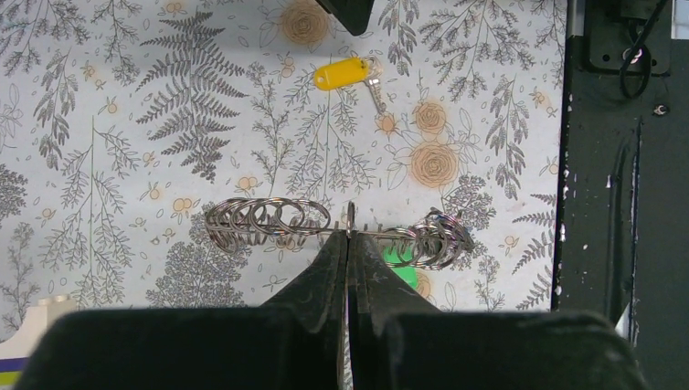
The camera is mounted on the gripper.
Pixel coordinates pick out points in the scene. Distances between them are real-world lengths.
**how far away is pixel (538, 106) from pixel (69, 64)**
About 42.3 centimetres apart.

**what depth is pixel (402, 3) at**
I'd estimate 35.1 centimetres.

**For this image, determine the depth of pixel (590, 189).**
Approximately 32.7 centimetres.

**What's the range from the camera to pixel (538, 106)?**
Depth: 33.6 centimetres.

